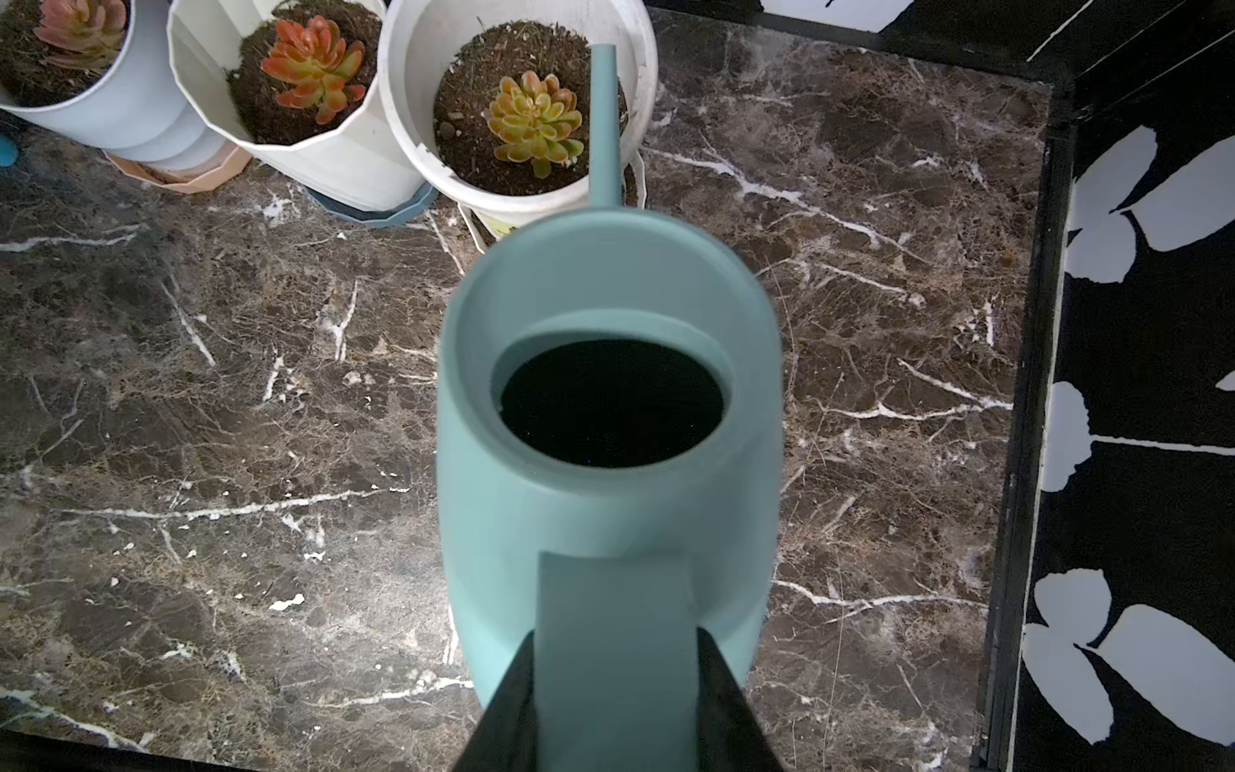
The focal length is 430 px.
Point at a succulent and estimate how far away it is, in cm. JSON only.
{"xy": [534, 116], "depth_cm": 28.6}
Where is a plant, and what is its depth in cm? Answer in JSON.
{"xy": [96, 33], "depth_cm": 30.2}
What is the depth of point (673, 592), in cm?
7.3
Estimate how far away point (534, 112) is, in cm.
28.5
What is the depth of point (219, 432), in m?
0.39
